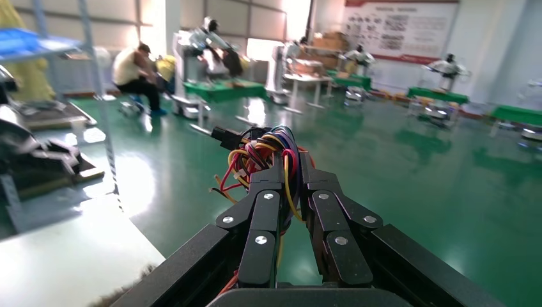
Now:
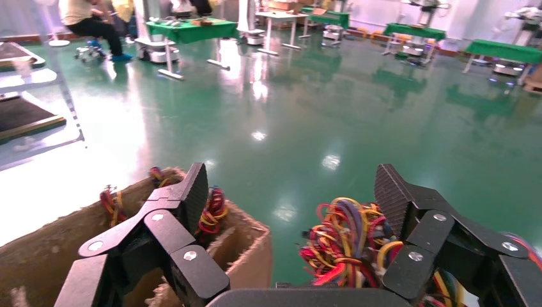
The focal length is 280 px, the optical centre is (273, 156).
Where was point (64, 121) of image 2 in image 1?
[103, 174]
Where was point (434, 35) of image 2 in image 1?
[457, 99]
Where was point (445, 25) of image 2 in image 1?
[467, 90]
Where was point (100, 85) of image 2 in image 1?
[137, 137]
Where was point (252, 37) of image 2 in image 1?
[279, 96]
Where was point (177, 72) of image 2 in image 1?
[207, 127]
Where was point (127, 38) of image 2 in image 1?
[165, 94]
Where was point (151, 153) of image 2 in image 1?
[176, 206]
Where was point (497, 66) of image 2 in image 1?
[526, 131]
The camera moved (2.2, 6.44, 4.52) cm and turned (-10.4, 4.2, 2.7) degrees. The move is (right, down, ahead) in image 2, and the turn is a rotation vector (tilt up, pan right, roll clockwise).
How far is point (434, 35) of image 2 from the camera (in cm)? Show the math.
In image 1: (457, 99)
Lens distortion: small
Corrected for the turn = (457, 99) rotated by (10.4, -4.2, -2.7) degrees = (434, 39)
Shift in y = 39 - 35 = 4 px, too small to triangulate
Estimated depth: about 511.1 cm
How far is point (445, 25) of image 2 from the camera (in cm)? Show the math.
In image 1: (467, 90)
Lens distortion: small
Corrected for the turn = (467, 90) rotated by (10.4, -4.2, -2.7) degrees = (445, 29)
Shift in y = 29 - 25 = 4 px, too small to triangulate
Estimated depth: about 552.5 cm
